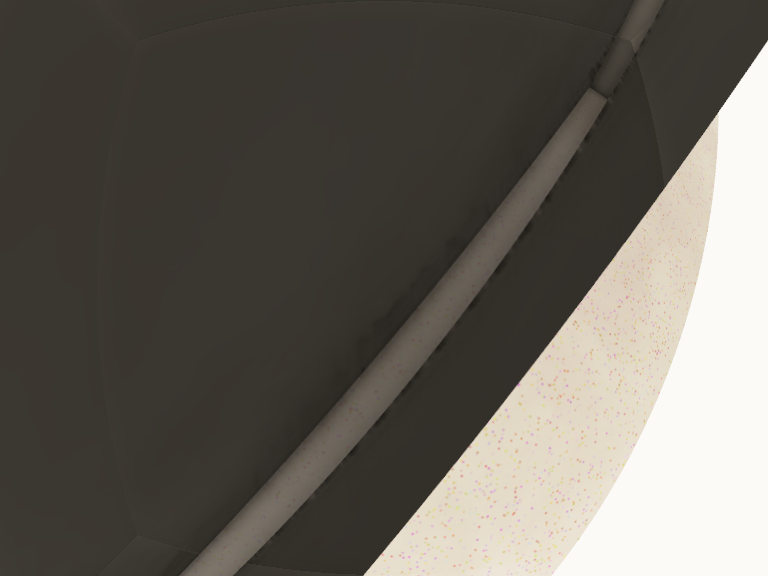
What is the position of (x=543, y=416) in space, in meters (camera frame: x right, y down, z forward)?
(0.326, 0.263, 0.668)

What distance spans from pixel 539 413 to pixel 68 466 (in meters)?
0.749

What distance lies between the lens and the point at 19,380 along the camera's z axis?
0.205 ft

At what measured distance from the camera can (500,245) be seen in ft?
2.617

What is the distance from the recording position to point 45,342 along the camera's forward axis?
0.067 m

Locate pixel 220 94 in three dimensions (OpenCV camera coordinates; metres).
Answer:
(-0.040, -0.048, 0.075)

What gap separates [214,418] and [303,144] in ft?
0.582

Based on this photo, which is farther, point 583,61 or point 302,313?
point 583,61

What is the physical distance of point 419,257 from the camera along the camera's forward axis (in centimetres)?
41.8

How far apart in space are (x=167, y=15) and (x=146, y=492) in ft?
0.825

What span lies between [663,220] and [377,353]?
0.912 metres

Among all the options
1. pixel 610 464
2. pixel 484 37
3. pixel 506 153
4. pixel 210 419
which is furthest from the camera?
pixel 610 464

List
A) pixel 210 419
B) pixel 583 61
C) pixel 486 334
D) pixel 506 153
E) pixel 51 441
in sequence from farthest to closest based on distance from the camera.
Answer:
pixel 583 61 → pixel 506 153 → pixel 210 419 → pixel 51 441 → pixel 486 334

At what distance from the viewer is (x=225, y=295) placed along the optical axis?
0.137m

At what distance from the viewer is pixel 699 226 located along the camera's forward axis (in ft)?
2.784

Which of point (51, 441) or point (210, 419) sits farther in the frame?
point (210, 419)

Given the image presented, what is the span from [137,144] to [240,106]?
1.18 inches

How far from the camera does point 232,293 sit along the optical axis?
14.0cm

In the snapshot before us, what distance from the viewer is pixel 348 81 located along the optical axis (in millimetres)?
112

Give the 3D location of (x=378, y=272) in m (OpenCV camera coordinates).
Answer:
(-0.005, -0.013, 0.310)

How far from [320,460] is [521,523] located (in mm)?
424

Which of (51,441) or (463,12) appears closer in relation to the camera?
(51,441)

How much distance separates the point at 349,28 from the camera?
3.64 inches
